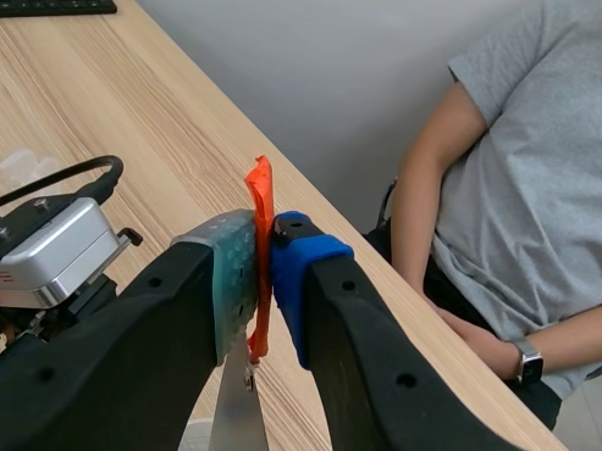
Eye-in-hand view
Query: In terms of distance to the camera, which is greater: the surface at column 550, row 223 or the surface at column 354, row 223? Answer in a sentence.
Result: The surface at column 354, row 223 is farther.
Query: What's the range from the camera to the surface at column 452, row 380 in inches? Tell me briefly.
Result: Around 18.9 inches.
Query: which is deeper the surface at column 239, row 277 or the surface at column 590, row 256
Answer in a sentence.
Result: That's the surface at column 590, row 256.
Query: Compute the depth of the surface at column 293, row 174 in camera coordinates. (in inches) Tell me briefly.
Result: Roughly 24.2 inches from the viewpoint.
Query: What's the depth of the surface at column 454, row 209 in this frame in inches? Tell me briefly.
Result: Somewhere near 30.9 inches.
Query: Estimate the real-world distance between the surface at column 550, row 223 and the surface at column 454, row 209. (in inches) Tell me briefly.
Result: ~5.8 inches
